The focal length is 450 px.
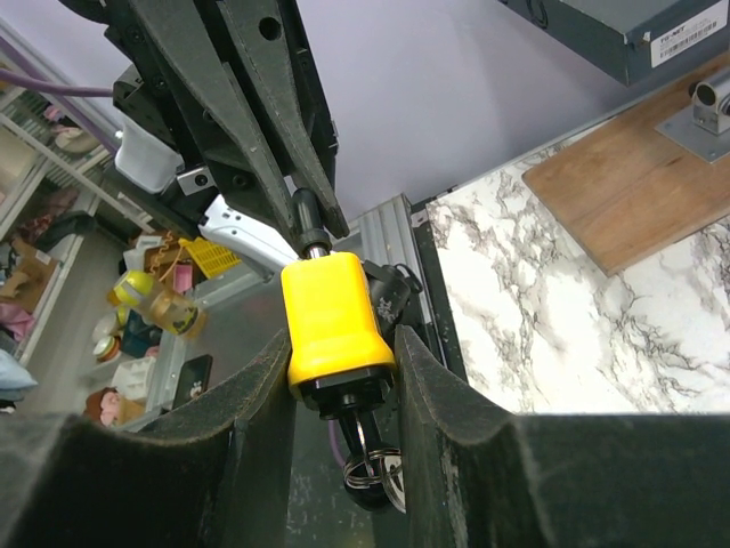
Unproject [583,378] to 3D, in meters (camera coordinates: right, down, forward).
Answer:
(0.235, 0.111, 0.485)

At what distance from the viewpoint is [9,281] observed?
181.6 centimetres

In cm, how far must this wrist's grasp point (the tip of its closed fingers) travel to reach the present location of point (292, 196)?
5.1

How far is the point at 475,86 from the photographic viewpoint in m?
0.664

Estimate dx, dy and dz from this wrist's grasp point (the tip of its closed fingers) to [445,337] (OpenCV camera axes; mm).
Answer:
(111, 63, 457)

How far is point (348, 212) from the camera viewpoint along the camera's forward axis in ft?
2.751

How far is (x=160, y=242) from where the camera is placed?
89.42 inches

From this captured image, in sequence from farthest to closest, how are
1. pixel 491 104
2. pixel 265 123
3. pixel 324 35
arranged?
pixel 491 104 → pixel 324 35 → pixel 265 123

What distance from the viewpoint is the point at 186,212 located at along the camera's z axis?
1.714 feet

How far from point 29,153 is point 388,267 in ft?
8.053

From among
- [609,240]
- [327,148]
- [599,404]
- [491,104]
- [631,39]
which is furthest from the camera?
[491,104]

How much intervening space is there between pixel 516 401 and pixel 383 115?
1.487 feet

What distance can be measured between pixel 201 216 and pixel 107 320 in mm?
2256

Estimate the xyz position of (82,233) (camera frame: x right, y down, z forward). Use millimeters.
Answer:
(-1448, -217, 2250)

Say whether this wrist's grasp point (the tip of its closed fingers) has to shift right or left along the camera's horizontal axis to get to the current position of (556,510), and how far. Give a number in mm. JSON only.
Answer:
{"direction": "right", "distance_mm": 20}

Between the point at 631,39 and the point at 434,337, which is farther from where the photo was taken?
the point at 434,337

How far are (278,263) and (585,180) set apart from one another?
1.408ft

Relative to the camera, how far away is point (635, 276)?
516 millimetres

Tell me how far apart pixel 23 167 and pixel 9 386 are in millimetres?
1148

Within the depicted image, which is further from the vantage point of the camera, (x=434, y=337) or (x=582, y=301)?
(x=434, y=337)

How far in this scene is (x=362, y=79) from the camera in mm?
642

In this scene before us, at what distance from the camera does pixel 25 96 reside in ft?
6.704

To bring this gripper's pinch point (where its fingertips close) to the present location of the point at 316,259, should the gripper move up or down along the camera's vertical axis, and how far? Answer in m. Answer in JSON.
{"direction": "up", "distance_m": 0.024}

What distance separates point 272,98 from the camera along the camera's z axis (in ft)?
0.516

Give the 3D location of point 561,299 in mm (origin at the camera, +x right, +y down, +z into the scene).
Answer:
(238, 29, 548)

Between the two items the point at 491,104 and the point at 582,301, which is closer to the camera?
the point at 582,301

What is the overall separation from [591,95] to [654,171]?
0.194 m
